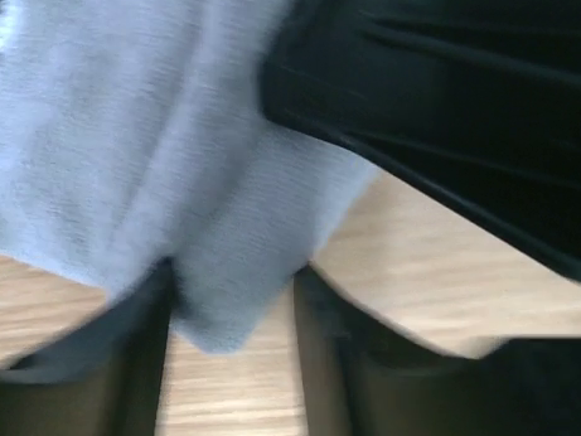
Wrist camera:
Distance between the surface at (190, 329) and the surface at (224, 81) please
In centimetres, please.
8.0
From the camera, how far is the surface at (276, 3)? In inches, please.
4.6
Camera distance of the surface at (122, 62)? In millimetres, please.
126
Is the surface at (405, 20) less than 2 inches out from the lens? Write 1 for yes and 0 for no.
0
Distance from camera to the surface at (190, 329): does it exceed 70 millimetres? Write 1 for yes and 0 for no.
1
